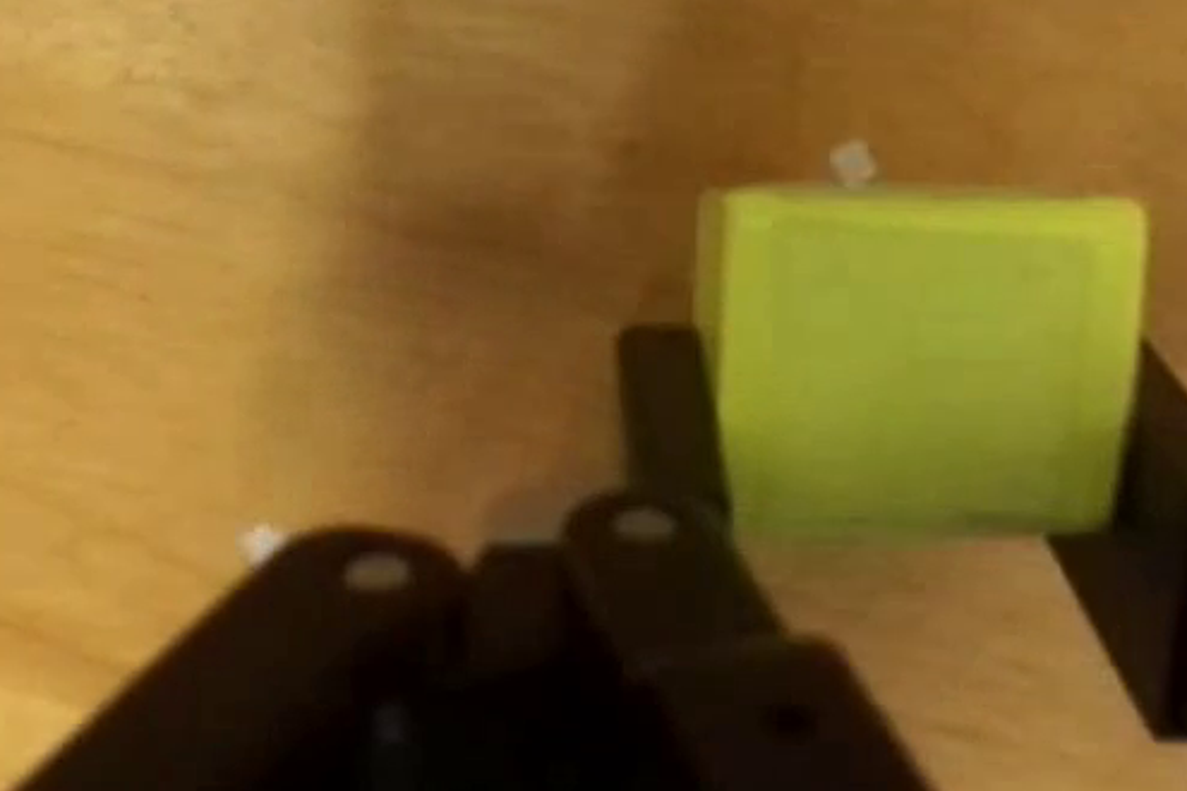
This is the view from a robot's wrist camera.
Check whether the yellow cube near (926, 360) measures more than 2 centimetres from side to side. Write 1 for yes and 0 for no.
1

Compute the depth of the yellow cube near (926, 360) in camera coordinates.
0.150 metres from the camera.

